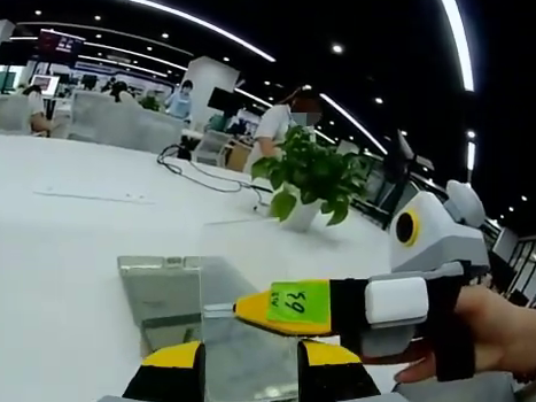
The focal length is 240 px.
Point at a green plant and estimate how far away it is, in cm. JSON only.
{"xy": [331, 177], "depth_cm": 64.2}
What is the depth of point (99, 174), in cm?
56.4
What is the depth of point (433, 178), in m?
4.299
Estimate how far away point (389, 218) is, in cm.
191.6
